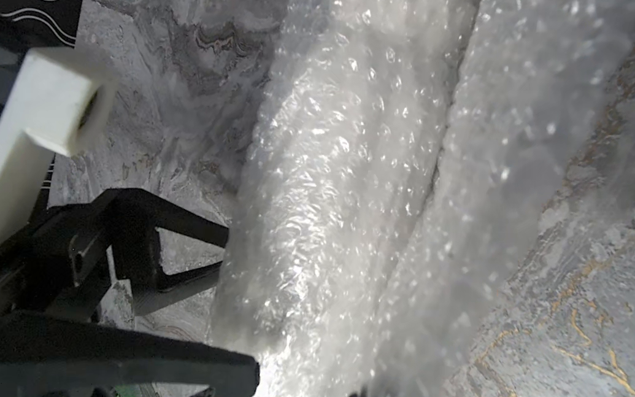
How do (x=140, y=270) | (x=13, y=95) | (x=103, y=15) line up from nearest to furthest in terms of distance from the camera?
1. (x=13, y=95)
2. (x=140, y=270)
3. (x=103, y=15)

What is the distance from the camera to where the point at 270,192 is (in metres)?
0.177

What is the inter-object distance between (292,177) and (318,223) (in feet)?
0.065

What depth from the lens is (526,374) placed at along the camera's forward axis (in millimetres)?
187

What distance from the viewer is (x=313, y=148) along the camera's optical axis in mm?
165

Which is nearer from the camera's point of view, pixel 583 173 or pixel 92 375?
pixel 92 375

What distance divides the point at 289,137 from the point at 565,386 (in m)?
0.162

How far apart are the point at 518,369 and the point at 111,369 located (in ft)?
0.559

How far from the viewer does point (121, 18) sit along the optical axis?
1.556 feet

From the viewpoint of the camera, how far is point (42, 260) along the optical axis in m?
0.192

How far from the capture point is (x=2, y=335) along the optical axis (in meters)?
0.140

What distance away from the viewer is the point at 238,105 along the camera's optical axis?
13.29 inches

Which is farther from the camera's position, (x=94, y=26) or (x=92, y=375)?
(x=94, y=26)

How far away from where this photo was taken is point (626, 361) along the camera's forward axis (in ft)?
0.525

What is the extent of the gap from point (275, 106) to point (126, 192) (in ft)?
0.408

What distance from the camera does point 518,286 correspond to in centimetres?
19.1

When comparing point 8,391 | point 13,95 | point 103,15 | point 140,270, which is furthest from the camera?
point 103,15

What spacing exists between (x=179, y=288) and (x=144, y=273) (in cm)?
2.1

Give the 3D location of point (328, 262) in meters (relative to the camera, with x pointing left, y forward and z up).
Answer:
(-0.006, 0.164, -0.023)

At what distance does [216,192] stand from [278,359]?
188mm

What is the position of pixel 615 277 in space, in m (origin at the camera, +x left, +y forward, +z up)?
(-0.131, 0.163, -0.032)

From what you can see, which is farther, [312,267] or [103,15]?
[103,15]

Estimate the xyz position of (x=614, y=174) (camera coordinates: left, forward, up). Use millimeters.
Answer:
(-133, 165, 10)
